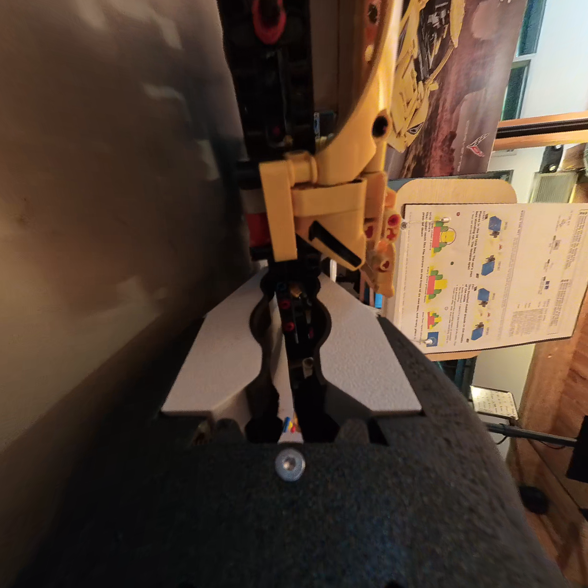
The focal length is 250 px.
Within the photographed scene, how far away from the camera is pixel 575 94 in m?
2.674

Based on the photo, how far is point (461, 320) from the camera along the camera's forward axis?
485 millimetres

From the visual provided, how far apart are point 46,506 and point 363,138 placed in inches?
5.16

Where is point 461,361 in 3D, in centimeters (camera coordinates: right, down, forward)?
(276.2, 112.0, 407.2)

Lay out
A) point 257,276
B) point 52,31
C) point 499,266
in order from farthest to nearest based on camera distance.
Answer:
point 499,266 → point 257,276 → point 52,31

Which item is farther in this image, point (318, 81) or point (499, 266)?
point (499, 266)

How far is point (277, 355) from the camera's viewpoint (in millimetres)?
241

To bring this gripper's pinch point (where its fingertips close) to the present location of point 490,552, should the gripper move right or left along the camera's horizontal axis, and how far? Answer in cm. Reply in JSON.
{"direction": "right", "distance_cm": 3.2}

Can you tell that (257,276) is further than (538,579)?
Yes

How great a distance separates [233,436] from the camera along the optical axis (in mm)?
57

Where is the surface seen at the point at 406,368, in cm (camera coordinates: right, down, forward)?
(3.4, 2.2, 7.4)

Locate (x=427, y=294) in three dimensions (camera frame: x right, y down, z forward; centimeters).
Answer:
(25.1, 0.0, 46.2)

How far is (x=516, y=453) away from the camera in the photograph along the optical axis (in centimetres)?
373.7

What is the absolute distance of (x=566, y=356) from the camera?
3.256m

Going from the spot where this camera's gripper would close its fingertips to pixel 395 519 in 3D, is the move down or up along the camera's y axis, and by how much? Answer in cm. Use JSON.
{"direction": "down", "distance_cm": 5.4}

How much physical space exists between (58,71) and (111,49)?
2.2 cm

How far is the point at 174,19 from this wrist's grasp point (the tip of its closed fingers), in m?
0.119

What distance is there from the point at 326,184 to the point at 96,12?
0.083m

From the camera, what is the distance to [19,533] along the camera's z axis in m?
0.061

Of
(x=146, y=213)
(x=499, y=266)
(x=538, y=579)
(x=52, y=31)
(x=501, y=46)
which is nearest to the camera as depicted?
(x=538, y=579)

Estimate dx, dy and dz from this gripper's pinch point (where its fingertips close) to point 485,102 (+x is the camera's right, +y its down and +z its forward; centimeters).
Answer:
(29.1, -27.6, 22.2)

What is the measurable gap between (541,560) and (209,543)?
0.055 m

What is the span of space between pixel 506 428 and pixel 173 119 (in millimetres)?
895

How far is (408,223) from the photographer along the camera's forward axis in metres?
0.424

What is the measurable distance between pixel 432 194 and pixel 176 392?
48.6 centimetres

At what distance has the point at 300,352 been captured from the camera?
0.134 meters
